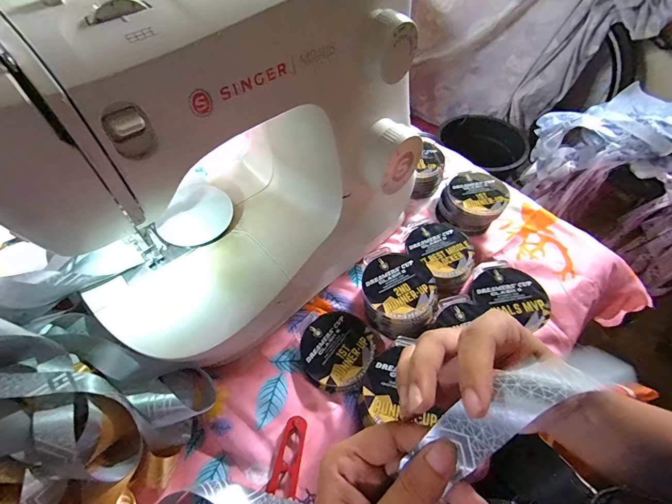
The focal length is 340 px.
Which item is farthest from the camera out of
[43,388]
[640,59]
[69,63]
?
[640,59]

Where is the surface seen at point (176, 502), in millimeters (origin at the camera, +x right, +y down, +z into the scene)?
(-126, 199, 270)

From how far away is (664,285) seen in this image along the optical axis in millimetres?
879

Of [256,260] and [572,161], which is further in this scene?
[572,161]

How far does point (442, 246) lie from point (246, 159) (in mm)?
244

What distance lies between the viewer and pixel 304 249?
1.088ft

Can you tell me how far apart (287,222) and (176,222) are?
0.108 m

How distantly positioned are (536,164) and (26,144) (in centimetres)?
105.2

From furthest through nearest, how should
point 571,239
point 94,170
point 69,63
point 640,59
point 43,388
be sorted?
point 640,59
point 571,239
point 43,388
point 94,170
point 69,63

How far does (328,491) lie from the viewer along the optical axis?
0.594 ft

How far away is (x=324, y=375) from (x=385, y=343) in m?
0.071

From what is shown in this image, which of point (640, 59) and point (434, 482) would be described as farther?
point (640, 59)

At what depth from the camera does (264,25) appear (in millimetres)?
210

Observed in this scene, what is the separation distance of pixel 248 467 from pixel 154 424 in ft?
0.283

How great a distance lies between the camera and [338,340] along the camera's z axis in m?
0.349

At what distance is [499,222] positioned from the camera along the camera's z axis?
1.489 ft

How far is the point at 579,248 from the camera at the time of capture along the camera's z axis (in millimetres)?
420

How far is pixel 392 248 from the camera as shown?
1.393 ft

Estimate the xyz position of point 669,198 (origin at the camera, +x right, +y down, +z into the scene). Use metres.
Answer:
(0.743, -0.120, 0.758)

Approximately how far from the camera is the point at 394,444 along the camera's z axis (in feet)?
0.607

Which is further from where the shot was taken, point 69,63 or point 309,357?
point 309,357

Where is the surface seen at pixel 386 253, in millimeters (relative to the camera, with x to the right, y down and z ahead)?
(55, 1, 374)

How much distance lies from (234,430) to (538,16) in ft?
5.043
